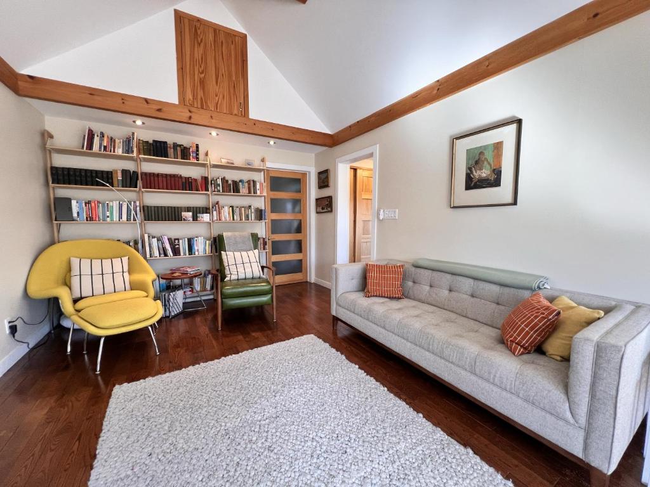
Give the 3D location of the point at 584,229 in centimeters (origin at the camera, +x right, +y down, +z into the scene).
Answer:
(172, -9, 170)

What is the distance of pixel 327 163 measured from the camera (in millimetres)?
4398

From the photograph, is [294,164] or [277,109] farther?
[294,164]

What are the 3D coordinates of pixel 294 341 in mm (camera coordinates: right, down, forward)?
(-298, 950, 2484)

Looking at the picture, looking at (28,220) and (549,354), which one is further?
(28,220)

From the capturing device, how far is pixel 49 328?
8.80ft

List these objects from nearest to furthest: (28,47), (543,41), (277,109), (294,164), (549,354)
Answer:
(549,354)
(543,41)
(28,47)
(277,109)
(294,164)

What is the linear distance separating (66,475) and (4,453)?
1.47ft

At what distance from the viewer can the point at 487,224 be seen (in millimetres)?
2232

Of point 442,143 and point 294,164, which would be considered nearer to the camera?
point 442,143

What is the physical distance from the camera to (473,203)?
2.31 metres

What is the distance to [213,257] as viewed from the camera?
12.3ft

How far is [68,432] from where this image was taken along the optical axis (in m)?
1.44

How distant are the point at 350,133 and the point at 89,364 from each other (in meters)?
3.85

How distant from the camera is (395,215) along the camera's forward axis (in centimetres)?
314

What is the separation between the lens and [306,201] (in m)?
4.84

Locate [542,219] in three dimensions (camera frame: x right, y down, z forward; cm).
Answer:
(160, -18, 189)

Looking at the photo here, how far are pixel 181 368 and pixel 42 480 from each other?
0.90m

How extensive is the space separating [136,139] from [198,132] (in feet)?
2.39

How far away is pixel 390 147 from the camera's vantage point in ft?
10.4

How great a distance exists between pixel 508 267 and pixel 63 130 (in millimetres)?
4948

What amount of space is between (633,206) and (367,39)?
8.25ft

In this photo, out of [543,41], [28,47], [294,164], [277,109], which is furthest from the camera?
[294,164]
